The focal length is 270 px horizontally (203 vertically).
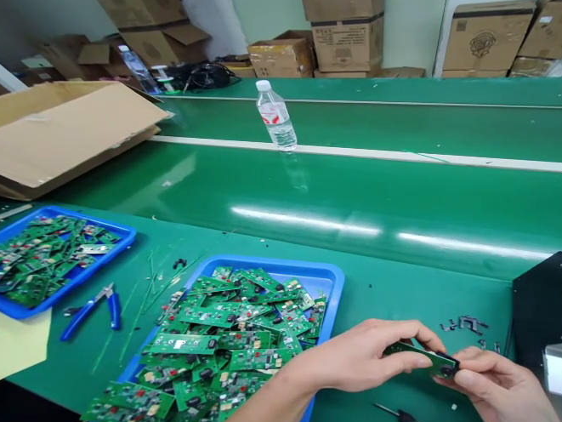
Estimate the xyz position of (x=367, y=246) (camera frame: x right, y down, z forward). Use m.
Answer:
(0.170, 0.092, 0.496)

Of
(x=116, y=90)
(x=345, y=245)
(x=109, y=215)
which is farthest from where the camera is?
(x=116, y=90)

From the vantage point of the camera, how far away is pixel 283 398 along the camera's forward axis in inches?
9.02

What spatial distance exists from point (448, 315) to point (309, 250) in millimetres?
276

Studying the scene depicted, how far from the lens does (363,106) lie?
924mm

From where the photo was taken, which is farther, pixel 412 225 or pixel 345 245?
pixel 412 225

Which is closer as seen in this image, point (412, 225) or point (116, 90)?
point (412, 225)

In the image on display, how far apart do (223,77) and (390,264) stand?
4.857 ft

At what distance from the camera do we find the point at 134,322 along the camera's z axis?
1.647ft

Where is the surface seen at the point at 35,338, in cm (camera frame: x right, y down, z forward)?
(-40.7, 29.5, 54.8)

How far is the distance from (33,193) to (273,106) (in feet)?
2.366

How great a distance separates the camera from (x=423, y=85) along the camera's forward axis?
1073 millimetres

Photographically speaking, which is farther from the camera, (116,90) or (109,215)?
(116,90)

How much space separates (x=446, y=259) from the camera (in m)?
0.422

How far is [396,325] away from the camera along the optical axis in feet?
0.804

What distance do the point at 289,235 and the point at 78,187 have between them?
2.648 ft

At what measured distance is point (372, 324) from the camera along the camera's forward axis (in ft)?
0.828

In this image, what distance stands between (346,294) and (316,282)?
58 mm

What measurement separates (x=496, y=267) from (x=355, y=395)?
34.0cm

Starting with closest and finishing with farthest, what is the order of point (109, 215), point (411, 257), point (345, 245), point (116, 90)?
point (411, 257), point (345, 245), point (109, 215), point (116, 90)

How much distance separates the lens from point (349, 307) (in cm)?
40.0

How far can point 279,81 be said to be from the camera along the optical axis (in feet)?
4.571

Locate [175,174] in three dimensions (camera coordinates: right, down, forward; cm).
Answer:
(-39.3, -18.1, 121.8)
